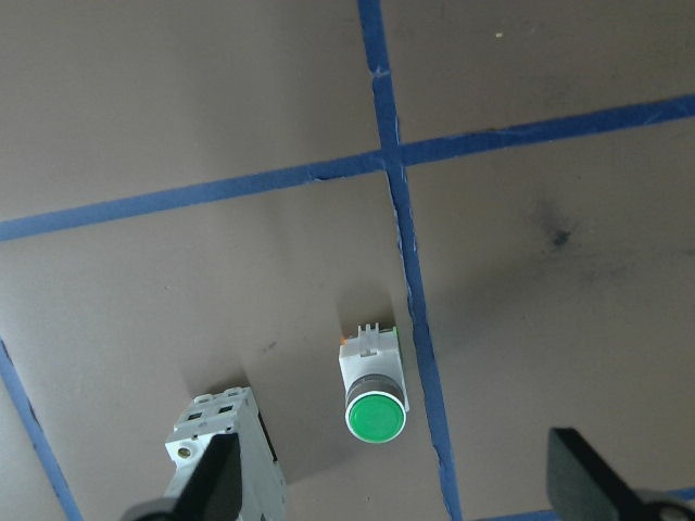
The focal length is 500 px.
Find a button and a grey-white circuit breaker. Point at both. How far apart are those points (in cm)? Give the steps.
Button: at (373, 385), depth ≈ 22.5 cm
Grey-white circuit breaker: at (223, 456), depth ≈ 12.9 cm
Difference in the image plane ≈ 4.3 cm
Depth difference = 22.5 - 12.9 = 9.6 cm
Straight-line distance = √(difference in the image plane² + depth difference²) = √(4.3² + 9.6²) = 10.5 cm
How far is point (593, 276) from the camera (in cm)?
26.6
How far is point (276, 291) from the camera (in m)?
0.271
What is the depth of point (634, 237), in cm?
26.0
